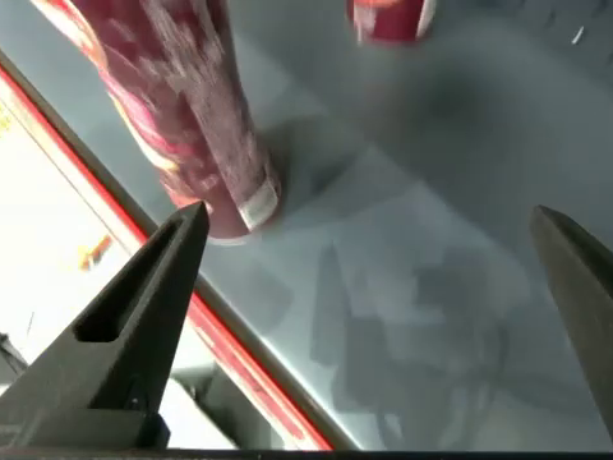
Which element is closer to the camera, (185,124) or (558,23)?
(185,124)

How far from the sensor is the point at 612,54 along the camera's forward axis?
28.6cm

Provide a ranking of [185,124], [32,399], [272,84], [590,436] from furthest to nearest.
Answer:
[272,84] → [590,436] → [185,124] → [32,399]

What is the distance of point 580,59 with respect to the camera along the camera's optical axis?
0.30 metres

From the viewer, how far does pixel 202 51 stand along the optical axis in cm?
15.7

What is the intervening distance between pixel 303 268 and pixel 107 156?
0.16m

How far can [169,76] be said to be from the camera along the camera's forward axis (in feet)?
0.51

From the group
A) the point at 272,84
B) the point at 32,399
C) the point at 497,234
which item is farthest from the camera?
the point at 272,84

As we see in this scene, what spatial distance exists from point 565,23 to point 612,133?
0.10 m

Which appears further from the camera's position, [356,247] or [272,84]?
[272,84]

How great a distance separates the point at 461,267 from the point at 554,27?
0.705 ft

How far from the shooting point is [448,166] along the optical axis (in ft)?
0.93

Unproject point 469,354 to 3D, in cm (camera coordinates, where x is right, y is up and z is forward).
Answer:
(9.5, -7.3, 23.6)

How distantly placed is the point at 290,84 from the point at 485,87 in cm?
14.6

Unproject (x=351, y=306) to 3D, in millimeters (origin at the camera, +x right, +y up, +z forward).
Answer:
(28, -46, 252)

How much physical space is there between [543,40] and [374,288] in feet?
0.78

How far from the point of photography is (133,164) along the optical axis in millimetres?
296

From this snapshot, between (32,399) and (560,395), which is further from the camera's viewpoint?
(560,395)

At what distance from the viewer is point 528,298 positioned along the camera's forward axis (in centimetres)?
24.4

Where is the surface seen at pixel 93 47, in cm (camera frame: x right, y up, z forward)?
(-6.9, 6.0, 14.3)

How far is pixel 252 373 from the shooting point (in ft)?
0.80

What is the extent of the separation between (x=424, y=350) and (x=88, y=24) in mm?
218

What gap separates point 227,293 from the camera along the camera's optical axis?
0.26m
